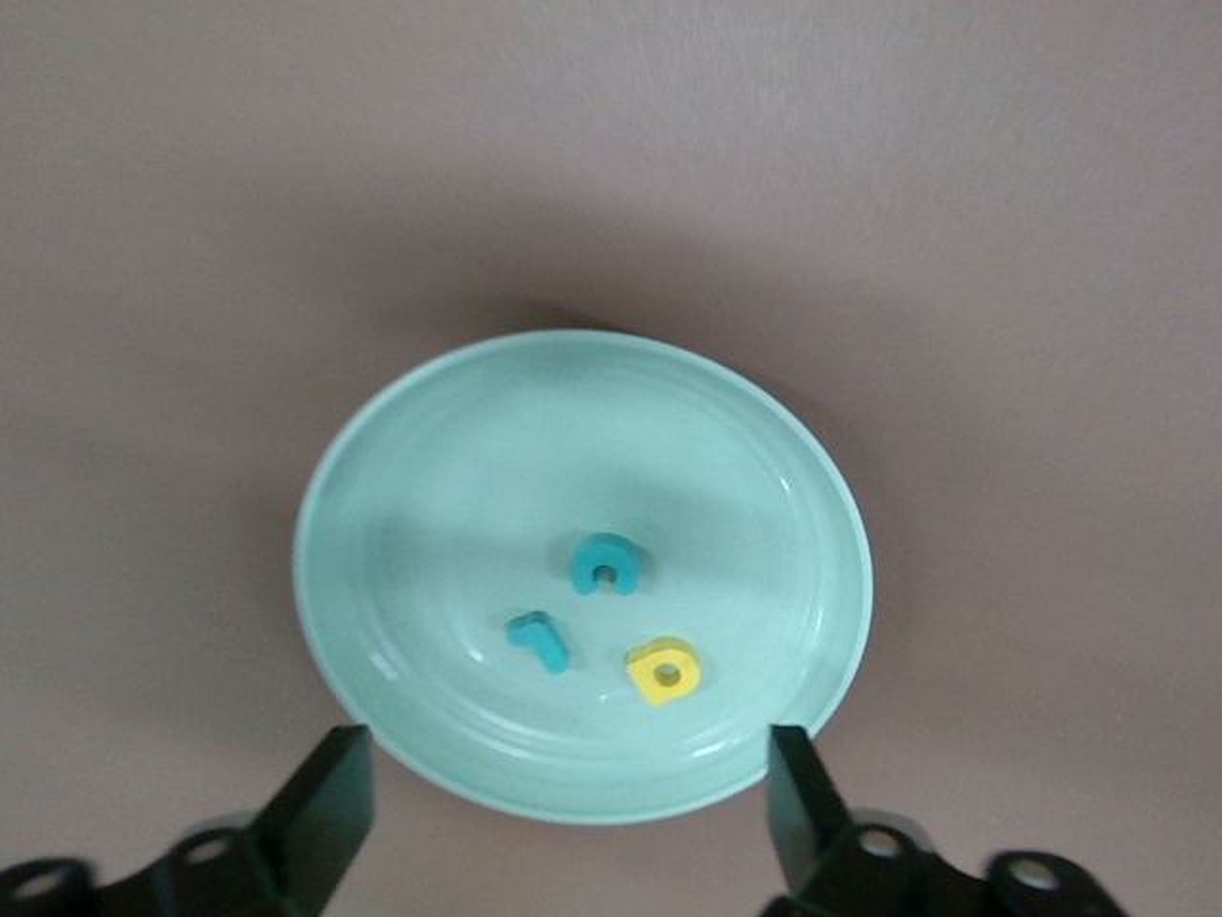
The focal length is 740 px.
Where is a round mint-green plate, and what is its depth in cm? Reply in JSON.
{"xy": [451, 505], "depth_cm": 26.7}
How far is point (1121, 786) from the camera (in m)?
0.31
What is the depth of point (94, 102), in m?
0.22
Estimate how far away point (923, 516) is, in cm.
26.5
